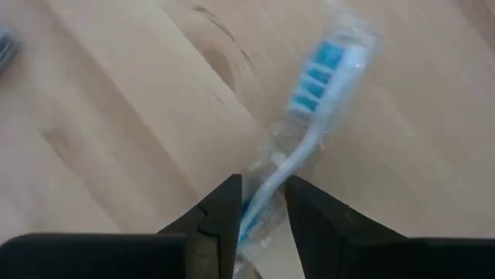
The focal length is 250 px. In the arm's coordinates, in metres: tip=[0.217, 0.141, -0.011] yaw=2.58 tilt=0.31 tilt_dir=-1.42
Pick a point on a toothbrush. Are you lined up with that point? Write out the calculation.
Toothbrush: at (313, 135)
Where the gripper would land: (271, 183)
Offset right in the picture ≈ 0.018 m
Offset up in the picture ≈ 0.022 m
Picture right, in the arm's axes = (cos(yaw), sin(yaw)) = (cos(2.58), sin(2.58)) = (-0.846, 0.533)
Picture up, in the arm's axes = (-sin(yaw), cos(yaw)) = (-0.533, -0.846)
Move = offset right × picture right + offset up × picture up = 0.018 × (-0.846, 0.533) + 0.022 × (-0.533, -0.846) = (-0.027, -0.009) m
Goal = tip + move = (0.217, 0.141) + (-0.027, -0.009) = (0.190, 0.132) m
Distance to move = √((-0.027)² + (-0.009)²) = 0.028 m
Lined up (within 0.02 m)? 0.028 ≥ 0.02, so no
